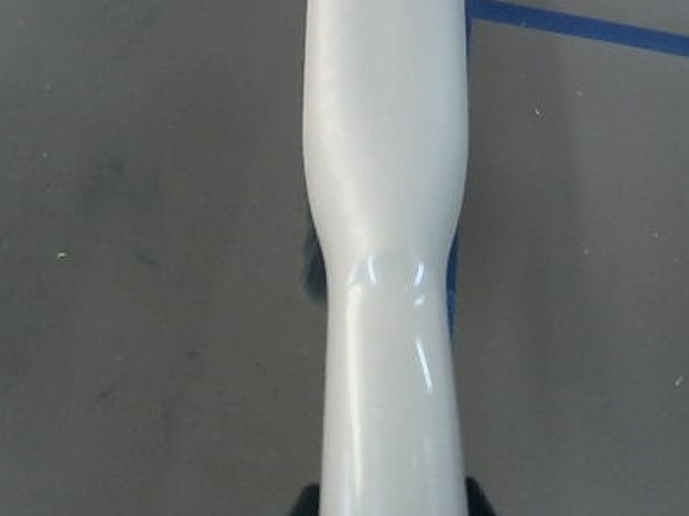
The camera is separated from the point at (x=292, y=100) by 30.5 cm.
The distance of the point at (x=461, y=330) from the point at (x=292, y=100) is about 10.6 cm.
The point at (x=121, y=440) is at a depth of 26.7 cm.
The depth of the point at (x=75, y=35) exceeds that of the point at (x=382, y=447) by 15.8 cm.
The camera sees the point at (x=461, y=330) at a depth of 29.4 cm.
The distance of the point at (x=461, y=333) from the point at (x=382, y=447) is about 16.0 cm.
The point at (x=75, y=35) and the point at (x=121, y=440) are 14.8 cm apart.
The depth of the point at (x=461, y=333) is 29.4 cm.
